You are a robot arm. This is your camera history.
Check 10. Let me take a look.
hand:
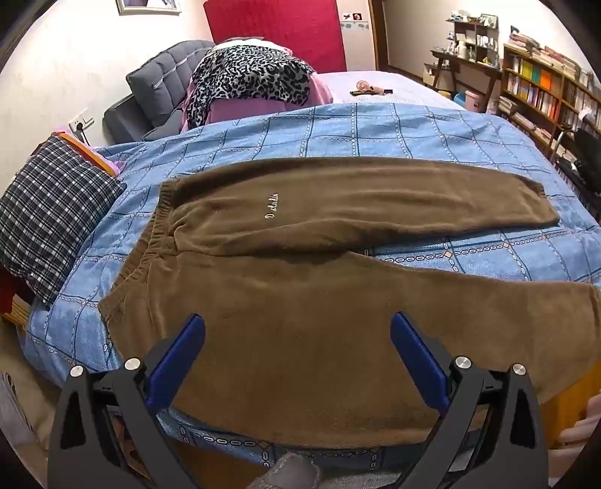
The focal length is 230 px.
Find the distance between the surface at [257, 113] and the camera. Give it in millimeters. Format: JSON {"result_mm": 919}
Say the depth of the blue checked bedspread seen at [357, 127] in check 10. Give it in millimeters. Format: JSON {"result_mm": 561}
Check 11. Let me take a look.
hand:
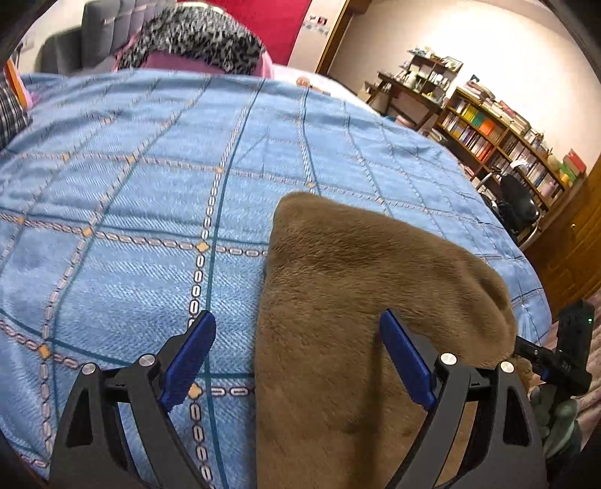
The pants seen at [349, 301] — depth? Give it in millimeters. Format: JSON {"result_mm": 124}
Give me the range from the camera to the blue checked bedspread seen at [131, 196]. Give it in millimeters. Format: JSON {"result_mm": 208}
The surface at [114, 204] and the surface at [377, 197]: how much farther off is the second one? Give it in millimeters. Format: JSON {"result_mm": 186}
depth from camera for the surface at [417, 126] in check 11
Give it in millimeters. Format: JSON {"result_mm": 2220}
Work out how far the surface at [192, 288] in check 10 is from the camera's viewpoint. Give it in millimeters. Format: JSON {"result_mm": 282}
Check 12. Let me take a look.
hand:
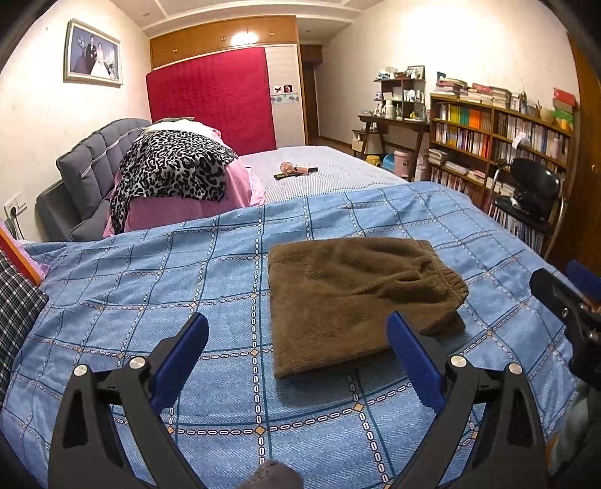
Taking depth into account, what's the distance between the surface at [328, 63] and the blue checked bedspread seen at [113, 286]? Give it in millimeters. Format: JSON {"result_mm": 5640}
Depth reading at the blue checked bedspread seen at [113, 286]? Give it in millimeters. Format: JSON {"result_mm": 445}
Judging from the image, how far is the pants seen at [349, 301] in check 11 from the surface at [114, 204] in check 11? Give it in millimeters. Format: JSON {"result_mm": 252}
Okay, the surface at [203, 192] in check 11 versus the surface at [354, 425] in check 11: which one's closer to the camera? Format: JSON {"result": "surface at [354, 425] in check 11"}
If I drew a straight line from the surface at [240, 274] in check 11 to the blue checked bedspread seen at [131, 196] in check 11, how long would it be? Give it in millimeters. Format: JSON {"result_mm": 160}
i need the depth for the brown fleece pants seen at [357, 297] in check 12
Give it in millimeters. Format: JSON {"result_mm": 333}
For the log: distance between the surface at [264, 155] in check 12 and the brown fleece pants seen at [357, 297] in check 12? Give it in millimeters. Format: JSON {"result_mm": 2299}
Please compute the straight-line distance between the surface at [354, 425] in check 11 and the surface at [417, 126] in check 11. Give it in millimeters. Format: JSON {"result_mm": 2986}
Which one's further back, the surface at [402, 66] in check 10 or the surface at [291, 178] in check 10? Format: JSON {"result": "surface at [402, 66] in check 10"}
